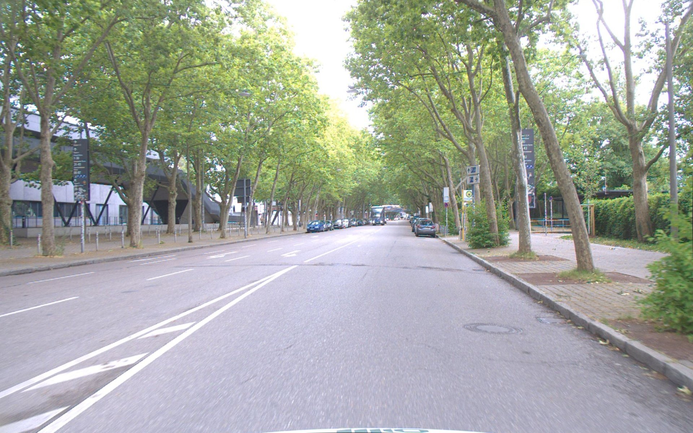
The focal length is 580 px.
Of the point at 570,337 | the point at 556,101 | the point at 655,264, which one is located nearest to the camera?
the point at 655,264

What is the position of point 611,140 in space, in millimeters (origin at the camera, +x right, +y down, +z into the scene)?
(31396, -8355, 70500)

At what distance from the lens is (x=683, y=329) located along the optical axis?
748 cm

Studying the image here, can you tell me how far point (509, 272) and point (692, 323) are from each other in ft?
27.3

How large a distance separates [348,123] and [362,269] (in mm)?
63810

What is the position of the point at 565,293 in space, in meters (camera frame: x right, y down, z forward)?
(4.19, 1.51, 11.45)

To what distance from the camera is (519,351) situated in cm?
692

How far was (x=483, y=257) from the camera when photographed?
22.2 meters

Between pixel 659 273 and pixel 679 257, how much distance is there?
31 centimetres

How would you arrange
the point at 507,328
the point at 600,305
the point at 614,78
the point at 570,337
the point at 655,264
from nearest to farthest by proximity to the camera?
the point at 655,264
the point at 570,337
the point at 507,328
the point at 600,305
the point at 614,78

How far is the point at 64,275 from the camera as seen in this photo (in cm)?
1751

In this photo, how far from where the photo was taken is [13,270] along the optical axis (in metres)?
18.9

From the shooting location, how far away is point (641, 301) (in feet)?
25.2

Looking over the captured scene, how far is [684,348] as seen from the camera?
667cm

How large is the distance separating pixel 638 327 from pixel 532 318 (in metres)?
1.75

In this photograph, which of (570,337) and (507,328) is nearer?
(570,337)

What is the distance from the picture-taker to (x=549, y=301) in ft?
36.7

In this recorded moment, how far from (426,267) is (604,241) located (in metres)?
16.0

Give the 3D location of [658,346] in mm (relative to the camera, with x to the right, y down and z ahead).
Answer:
(3569, 1484, 6786)

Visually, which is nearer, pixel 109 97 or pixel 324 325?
pixel 324 325

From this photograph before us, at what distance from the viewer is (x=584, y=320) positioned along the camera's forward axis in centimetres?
893

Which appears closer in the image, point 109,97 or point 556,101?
point 109,97

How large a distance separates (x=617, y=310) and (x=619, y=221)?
85.3ft
